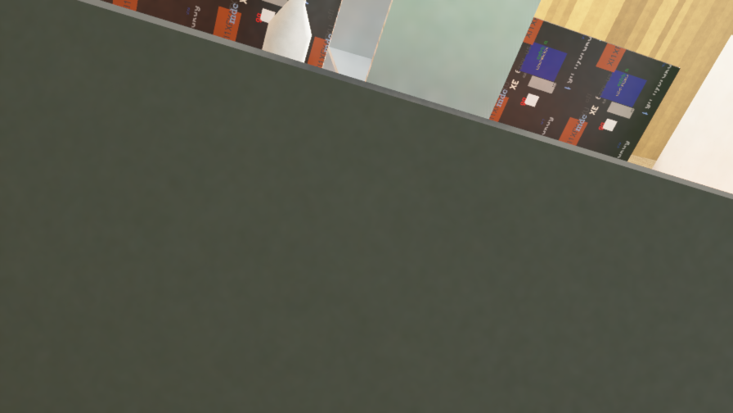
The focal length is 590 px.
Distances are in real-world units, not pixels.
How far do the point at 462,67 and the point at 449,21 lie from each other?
2.37 inches

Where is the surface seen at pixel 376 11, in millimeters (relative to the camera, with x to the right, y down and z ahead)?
(17, -332, 1011)

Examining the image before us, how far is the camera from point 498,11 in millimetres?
708

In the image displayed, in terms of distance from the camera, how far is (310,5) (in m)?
1.479

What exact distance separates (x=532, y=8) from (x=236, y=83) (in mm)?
394

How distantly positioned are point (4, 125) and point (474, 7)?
508 millimetres

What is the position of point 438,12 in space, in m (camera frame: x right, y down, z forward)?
(0.085, -0.228, 0.698)

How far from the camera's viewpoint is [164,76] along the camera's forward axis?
0.505 metres

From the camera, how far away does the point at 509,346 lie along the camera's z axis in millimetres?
669

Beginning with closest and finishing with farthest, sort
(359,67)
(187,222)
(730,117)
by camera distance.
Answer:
(187,222), (359,67), (730,117)

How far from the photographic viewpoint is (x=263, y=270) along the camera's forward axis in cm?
60.3

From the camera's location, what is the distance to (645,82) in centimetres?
162.3

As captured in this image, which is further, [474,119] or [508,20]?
[508,20]

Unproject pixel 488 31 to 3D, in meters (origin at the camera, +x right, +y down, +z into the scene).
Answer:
(0.148, -0.211, 0.719)

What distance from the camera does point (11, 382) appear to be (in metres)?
0.654

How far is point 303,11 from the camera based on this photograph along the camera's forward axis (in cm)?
116.4

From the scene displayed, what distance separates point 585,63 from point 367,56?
804 millimetres

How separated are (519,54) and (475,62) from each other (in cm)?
90.1

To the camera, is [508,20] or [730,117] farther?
[730,117]

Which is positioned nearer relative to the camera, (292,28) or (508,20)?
(508,20)

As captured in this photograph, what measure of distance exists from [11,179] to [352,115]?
316mm

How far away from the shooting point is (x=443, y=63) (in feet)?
2.396

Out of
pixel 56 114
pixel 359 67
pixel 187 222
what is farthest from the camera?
pixel 359 67
